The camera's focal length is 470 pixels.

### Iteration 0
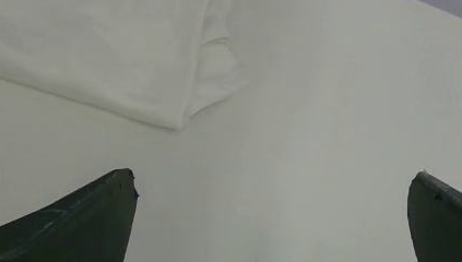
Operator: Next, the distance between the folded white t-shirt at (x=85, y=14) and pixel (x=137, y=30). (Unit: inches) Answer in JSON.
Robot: {"value_in": 1.8}
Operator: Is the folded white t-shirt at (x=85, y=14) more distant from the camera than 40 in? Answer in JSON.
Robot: {"value": false}
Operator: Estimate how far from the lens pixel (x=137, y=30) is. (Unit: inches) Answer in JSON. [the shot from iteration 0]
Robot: {"value_in": 16.8}
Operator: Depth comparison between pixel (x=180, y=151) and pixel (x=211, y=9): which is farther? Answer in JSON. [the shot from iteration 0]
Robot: {"value": "pixel (x=211, y=9)"}

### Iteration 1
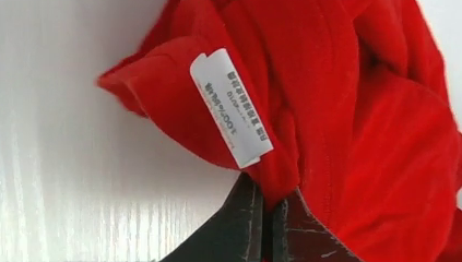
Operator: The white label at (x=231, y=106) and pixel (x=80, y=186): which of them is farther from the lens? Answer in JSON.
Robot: {"value": "pixel (x=80, y=186)"}
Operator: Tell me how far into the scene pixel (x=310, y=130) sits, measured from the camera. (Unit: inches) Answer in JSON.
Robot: {"value_in": 5.3}
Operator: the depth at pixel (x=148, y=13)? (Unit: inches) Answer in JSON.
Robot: {"value_in": 8.6}

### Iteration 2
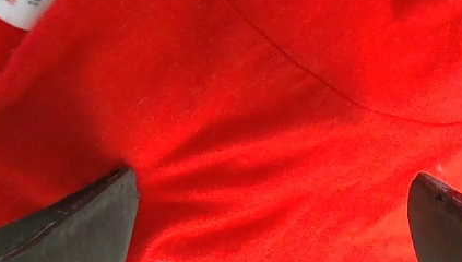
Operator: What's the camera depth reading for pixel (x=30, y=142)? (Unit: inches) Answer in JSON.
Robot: {"value_in": 5.2}
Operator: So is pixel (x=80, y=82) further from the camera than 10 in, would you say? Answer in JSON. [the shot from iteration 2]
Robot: {"value": false}
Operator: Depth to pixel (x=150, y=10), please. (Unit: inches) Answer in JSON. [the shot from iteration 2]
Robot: {"value_in": 4.9}
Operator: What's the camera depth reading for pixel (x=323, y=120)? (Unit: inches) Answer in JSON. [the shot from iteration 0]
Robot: {"value_in": 17.7}
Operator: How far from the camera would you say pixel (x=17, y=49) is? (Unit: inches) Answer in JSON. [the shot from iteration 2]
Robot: {"value_in": 4.7}
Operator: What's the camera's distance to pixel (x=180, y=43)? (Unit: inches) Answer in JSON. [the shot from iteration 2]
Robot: {"value_in": 5.2}
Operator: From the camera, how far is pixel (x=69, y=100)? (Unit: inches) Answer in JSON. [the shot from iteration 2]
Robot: {"value_in": 5.1}
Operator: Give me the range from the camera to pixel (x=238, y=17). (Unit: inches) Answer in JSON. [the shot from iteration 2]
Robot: {"value_in": 5.3}
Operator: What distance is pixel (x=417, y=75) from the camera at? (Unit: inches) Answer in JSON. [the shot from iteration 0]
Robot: {"value_in": 20.1}
